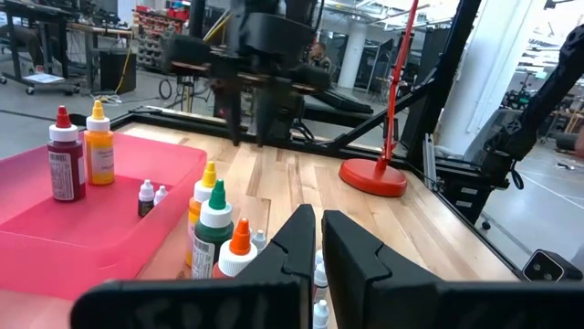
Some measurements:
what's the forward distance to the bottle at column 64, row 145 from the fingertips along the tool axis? 25.5 cm
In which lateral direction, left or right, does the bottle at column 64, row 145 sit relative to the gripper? Left
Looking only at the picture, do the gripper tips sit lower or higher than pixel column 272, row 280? Higher
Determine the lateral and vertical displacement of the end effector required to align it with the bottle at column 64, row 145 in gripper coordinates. 29.9 cm left and 4.4 cm down
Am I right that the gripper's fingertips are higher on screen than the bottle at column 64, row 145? No
